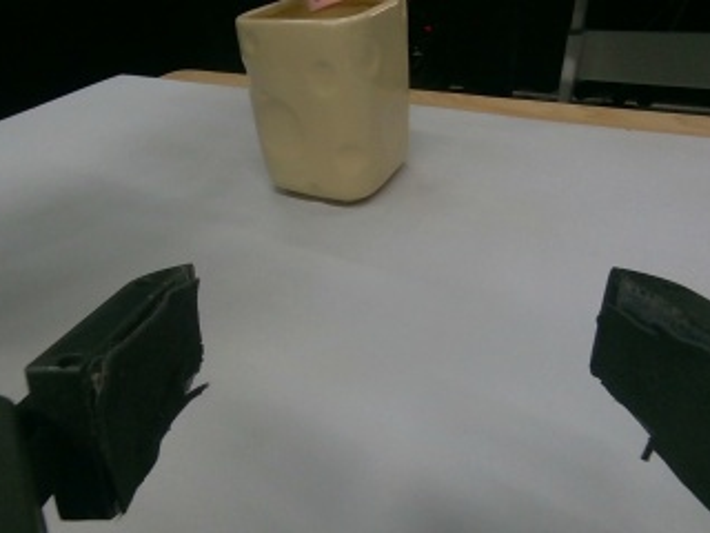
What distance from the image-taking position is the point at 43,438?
0.062 metres

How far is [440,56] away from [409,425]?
1776 millimetres

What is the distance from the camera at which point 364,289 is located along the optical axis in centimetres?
24.5

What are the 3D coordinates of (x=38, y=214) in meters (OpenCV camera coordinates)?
(-0.227, -0.037, 0.340)

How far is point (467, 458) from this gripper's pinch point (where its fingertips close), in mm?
89

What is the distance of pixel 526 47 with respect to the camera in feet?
5.023

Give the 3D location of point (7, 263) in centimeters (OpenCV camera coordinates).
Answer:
(-21.5, -0.2, 29.3)

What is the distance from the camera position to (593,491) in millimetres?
156

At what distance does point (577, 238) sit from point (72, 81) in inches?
34.81

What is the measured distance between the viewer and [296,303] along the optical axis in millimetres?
241

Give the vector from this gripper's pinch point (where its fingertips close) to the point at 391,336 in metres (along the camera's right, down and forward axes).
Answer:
(0.009, 0.025, 0.106)

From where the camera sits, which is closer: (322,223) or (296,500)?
(296,500)

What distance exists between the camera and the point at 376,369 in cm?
20.4

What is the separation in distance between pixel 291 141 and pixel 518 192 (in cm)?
14.6

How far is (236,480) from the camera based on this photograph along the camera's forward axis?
0.170m

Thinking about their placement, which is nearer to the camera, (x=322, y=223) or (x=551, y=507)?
(x=551, y=507)

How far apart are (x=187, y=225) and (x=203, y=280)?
0.063 meters

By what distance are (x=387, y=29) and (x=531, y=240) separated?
0.141 metres

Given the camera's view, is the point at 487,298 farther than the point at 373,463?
Yes

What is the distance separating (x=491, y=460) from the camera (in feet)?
0.550

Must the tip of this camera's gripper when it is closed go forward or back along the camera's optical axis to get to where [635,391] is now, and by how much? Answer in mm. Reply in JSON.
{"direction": "back", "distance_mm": 30}

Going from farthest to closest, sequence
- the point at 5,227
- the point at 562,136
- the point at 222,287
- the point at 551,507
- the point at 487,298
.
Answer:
the point at 562,136, the point at 5,227, the point at 222,287, the point at 487,298, the point at 551,507

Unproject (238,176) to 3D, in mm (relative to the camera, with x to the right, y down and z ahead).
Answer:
(-87, -67, 359)

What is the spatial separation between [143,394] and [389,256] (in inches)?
7.95

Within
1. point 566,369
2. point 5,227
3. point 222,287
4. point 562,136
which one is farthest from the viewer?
point 562,136

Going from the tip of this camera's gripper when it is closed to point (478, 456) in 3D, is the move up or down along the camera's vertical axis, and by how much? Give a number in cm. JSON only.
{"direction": "down", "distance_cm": 6.0}

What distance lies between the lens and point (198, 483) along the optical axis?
0.170 meters
